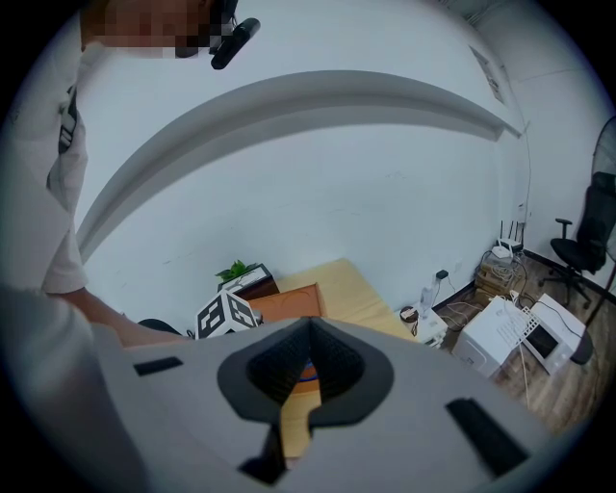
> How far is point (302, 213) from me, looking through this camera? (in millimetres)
611mm
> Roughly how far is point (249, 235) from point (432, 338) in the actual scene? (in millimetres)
1119mm
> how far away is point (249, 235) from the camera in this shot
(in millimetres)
617mm
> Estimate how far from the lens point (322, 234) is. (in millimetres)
647mm
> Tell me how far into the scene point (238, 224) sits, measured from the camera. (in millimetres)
598mm
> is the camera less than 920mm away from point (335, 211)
Yes
